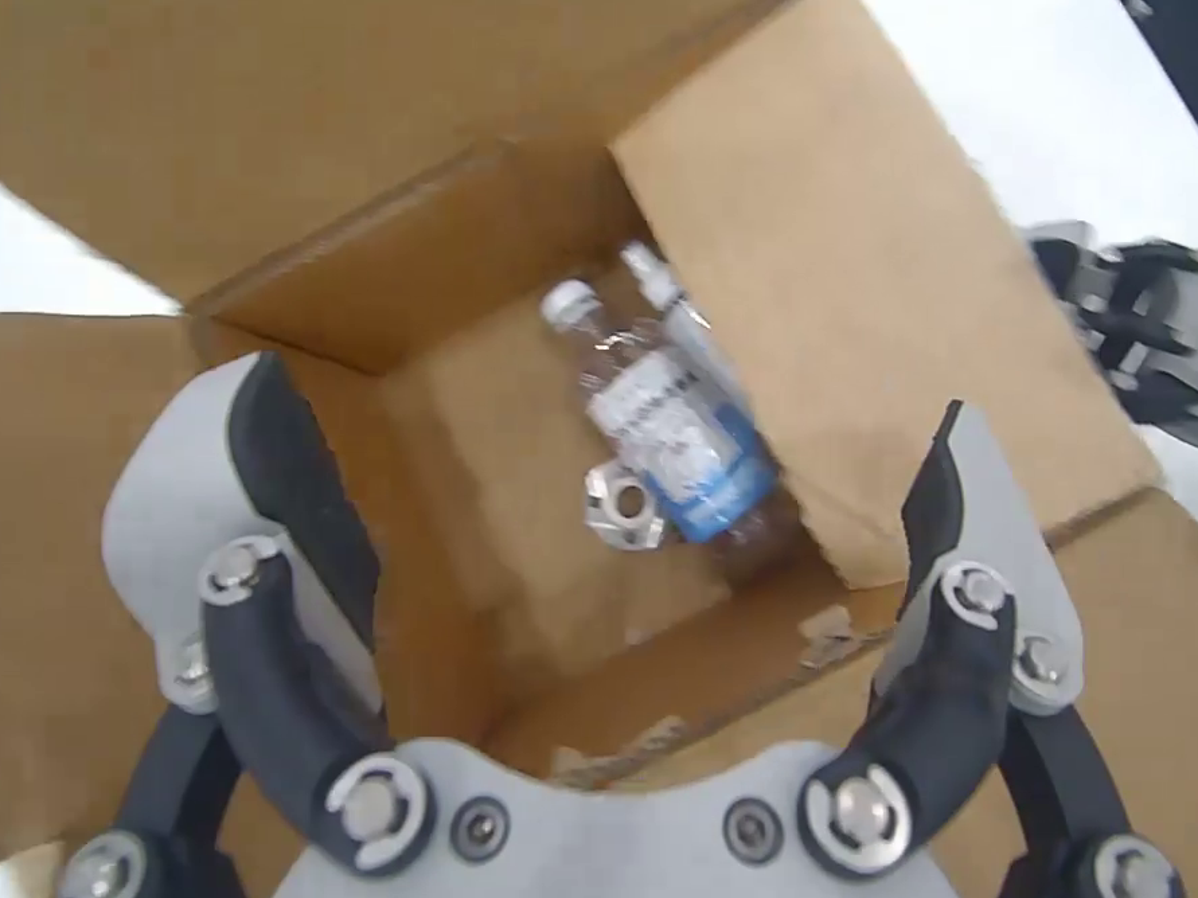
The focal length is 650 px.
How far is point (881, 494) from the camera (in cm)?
24.1
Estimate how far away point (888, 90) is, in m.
0.249
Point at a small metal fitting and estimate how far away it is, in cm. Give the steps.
Pixel: (620, 512)
Opposite edges: (590, 471), (647, 551)
Apparent size = √((647 - 590)² + (551 - 471)²) = 98 px
Physical size ≈ 5.6 cm
Distance from the camera = focal length · physical size / apparent size = 650 · 5.6 / 98 = 37.1 cm
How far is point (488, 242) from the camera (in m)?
0.327
